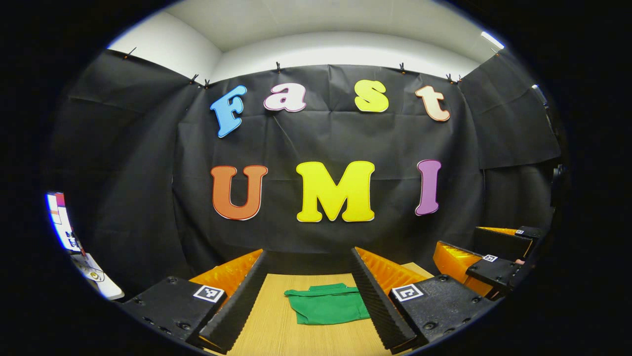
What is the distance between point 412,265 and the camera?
59.2cm

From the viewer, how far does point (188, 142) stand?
659 mm

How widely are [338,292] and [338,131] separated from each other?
802 millimetres

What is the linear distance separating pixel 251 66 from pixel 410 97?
103.0cm

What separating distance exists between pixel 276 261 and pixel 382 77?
127.8 centimetres

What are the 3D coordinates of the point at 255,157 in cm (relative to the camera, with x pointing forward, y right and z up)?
(69.3, -28.2, 11.8)

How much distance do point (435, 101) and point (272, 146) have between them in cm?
102.2

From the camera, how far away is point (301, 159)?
68.5 centimetres

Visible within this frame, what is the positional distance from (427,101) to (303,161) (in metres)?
0.86

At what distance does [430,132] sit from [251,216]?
1.04 meters

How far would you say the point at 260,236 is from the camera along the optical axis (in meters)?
0.65

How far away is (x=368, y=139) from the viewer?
27.15 inches

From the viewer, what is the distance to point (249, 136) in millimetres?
700

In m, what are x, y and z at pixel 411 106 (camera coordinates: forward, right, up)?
(0.684, 0.544, 0.474)

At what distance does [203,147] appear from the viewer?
68.2 cm

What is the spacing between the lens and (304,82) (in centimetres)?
71.2

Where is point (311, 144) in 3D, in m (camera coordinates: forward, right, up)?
(0.692, -0.019, 0.184)

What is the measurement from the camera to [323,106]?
70.8 cm
